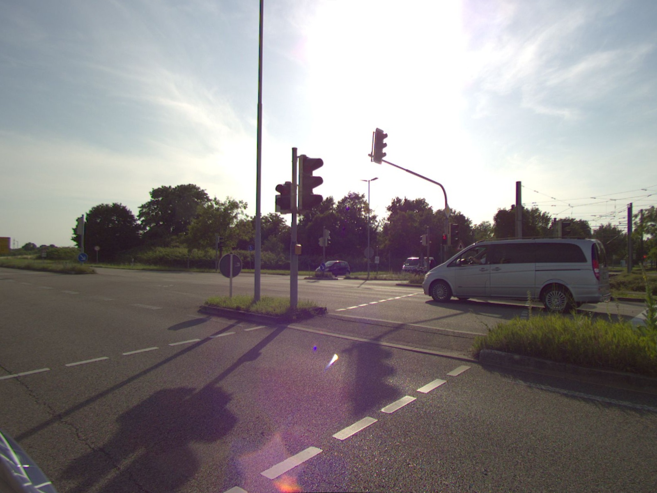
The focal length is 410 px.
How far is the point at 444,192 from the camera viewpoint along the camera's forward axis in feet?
70.6

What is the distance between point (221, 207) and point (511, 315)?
45174 mm

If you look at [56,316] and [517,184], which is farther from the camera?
[517,184]

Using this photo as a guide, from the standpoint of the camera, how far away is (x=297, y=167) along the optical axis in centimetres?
841

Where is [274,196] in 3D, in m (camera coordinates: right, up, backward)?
(-1.17, 1.05, -8.85)

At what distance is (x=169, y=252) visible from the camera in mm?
63987

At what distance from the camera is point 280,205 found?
8787 mm

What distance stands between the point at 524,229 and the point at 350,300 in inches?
1405

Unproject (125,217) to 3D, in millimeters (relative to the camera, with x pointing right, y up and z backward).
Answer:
(-37402, 5190, -76161)

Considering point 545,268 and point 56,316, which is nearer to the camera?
point 56,316

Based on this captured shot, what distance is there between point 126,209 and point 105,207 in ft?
11.6

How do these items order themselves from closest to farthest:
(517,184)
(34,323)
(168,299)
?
(34,323)
(168,299)
(517,184)

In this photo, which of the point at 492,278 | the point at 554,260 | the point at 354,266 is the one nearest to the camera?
the point at 554,260

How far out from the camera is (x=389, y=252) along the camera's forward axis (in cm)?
6422

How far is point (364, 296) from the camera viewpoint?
47.6 ft

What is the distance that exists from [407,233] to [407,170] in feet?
155

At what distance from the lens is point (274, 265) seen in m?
59.1

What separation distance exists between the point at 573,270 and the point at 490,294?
2195 millimetres

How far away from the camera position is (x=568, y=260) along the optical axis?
33.6 feet

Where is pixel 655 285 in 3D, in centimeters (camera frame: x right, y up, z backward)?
(382, -44, -472)

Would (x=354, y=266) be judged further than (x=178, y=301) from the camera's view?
Yes

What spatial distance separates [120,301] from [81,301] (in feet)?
3.73

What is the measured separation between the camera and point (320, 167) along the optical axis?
866cm
